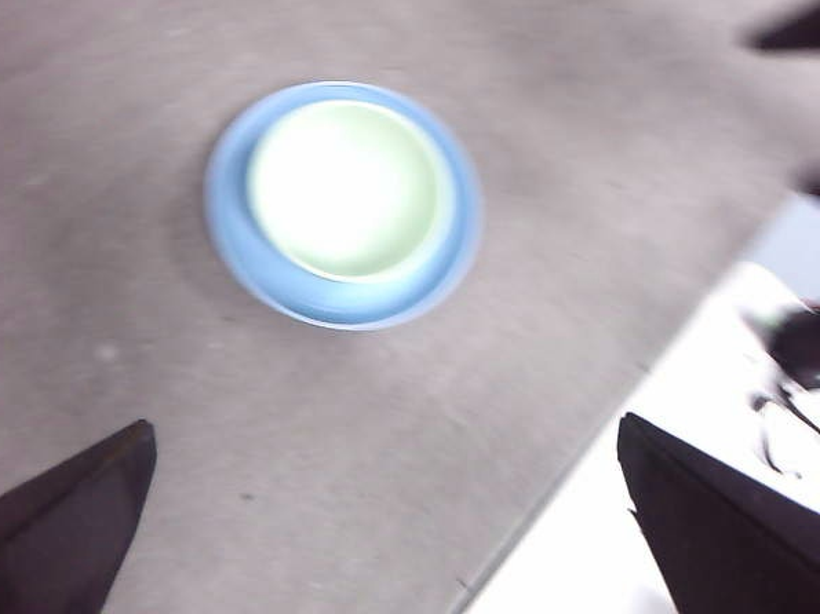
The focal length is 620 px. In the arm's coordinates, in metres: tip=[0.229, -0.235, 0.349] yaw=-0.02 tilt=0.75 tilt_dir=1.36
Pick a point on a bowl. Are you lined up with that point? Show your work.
Bowl: at (349, 187)
Going straight down, the gripper lands at: (309, 504)
Offset right in the picture ≈ 0.020 m
Offset up in the picture ≈ 0.237 m
Picture right, in the arm's axes = (cos(yaw), sin(yaw)) = (cos(-0.02), sin(-0.02)) = (1.000, -0.020)
Picture up, in the arm's axes = (-sin(yaw), cos(yaw)) = (0.020, 1.000)
Move = offset right × picture right + offset up × picture up = 0.020 × (1.000, -0.020) + 0.237 × (0.020, 1.000) = (0.025, 0.237) m
Target = tip + move = (0.229, -0.235) + (0.025, 0.237) = (0.254, 0.002) m
Distance to move = √(0.025² + 0.237²) = 0.238 m
Lined up (within 0.02 m)? 0.238 ≥ 0.02, so no
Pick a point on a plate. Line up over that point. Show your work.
Plate: at (230, 236)
Going straight down, the gripper lands at: (309, 504)
Offset right in the picture ≈ -0.066 m
Offset up in the picture ≈ 0.183 m
Picture right, in the arm's axes = (cos(yaw), sin(yaw)) = (cos(-0.02), sin(-0.02)) = (1.000, -0.020)
Picture up, in the arm's axes = (-sin(yaw), cos(yaw)) = (0.020, 1.000)
Move = offset right × picture right + offset up × picture up = -0.066 × (1.000, -0.020) + 0.183 × (0.020, 1.000) = (-0.062, 0.184) m
Target = tip + move = (0.229, -0.235) + (-0.062, 0.184) = (0.167, -0.051) m
Distance to move = √((-0.062)² + 0.184²) = 0.194 m
Lined up to begin with (within 0.02 m)? 0.194 ≥ 0.02, so no
